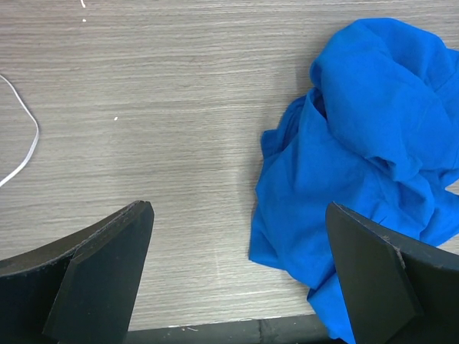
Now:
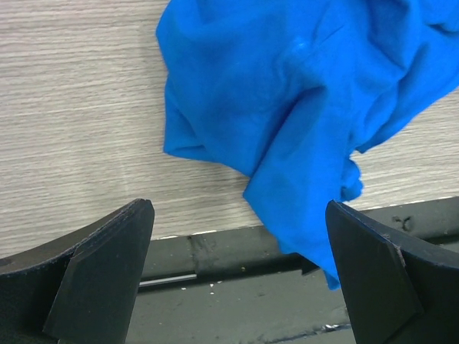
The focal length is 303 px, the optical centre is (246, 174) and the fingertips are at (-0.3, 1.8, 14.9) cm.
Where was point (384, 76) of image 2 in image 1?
[410, 231]
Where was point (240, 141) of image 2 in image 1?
[308, 266]
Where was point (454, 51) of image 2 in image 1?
[458, 209]
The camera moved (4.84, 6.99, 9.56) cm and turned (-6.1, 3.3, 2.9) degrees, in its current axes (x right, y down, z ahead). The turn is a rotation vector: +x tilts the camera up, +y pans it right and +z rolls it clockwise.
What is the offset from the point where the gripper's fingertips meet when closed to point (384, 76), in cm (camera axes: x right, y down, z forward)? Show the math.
Match in image 1: (410, 231)
Lens distortion: small
With the camera's turn undone = (410, 231) rotated by (6.1, -3.3, -2.9) degrees = (388, 189)
Disparity in y = 189 − 76 = 113 px
Pixels from centre = 189 − 174 = 15 px
Depth = (focal length × move down − pixels from centre × move ahead) / disparity = (303 × 6.99 − 15 × 9.56) / 113 = (2117.97 − 143.4) / 113 = 1974.57 / 113 = 17.5 cm
Right of the camera = (x − centre x) × depth / focal length = (384 − 246) × 17.5 / 303 = 8.0 cm
Down from the camera = (y − centre y) × depth / focal length = (76 − 174) × 17.5 / 303 = -5.7 cm
Offset = (right, down, depth) − fingertips = (8.0, -5.7, 17.5) − (-0.3, 1.8, 14.9) = (8.3, -7.5, 2.6) cm
Would the fingertips close on that exact spot? no
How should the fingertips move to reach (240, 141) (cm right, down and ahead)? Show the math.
Match in image 1: (308, 266)
Lens distortion: small
With the camera's turn undone = (308, 266) rotated by (6.1, -3.3, -2.9) degrees = (292, 228)
Disparity in y = 228 − 141 = 87 px
Pixels from centre = 228 − 174 = 54 px
Depth = (focal length × move down − pixels from centre × move ahead) / disparity = (303 × 6.99 − 54 × 9.56) / 87 = (2117.97 − 516.24) / 87 = 1601.73 / 87 = 18.4 cm
Right of the camera = (x − centre x) × depth / focal length = (240 − 246) × 18.4 / 303 = -0.4 cm
Down from the camera = (y − centre y) × depth / focal length = (141 − 174) × 18.4 / 303 = -2.0 cm
Offset = (right, down, depth) − fingertips = (-0.4, -2.0, 18.4) − (-0.3, 1.8, 14.9) = (-0.1, -3.8, 3.5) cm
Would the fingertips close on that exact spot? no
